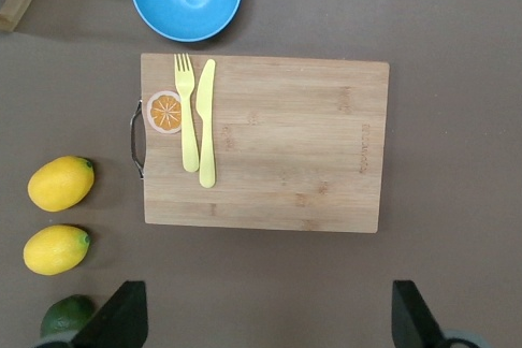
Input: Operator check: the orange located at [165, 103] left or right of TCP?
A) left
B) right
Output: A
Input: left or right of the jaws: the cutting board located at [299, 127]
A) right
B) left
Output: A
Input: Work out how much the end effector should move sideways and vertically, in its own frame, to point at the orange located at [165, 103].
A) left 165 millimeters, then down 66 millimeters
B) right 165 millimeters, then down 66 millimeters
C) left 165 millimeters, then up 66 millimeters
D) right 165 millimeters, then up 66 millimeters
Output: C
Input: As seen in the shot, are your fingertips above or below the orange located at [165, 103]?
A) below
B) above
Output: A
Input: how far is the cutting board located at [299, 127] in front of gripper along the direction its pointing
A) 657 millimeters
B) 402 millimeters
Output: B
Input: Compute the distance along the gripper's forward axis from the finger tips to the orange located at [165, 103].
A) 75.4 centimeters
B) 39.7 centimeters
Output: B
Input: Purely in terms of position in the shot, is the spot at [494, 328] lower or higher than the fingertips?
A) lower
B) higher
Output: A
